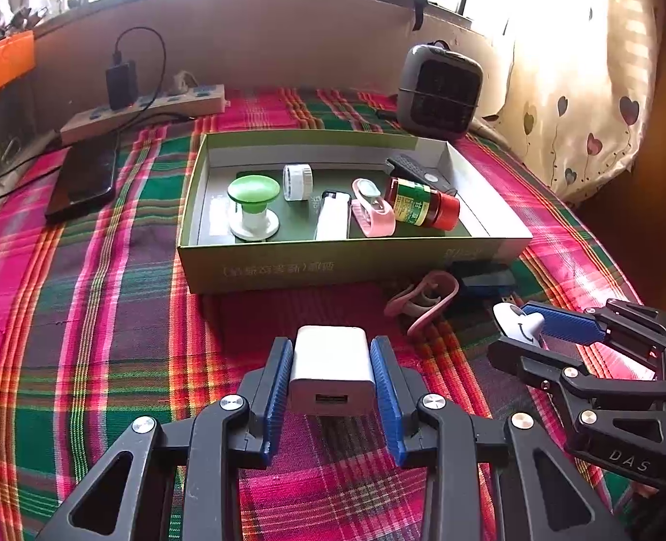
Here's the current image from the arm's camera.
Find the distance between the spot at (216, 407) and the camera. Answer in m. 0.074 meters.
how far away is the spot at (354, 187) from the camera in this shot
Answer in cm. 21.6 centimeters.
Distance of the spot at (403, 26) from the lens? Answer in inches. 15.8 inches.
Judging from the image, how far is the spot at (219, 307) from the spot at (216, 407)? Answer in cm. 8.9 centimeters.
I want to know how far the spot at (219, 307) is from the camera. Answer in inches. 6.1 inches.
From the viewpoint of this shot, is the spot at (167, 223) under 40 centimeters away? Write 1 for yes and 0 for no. 1
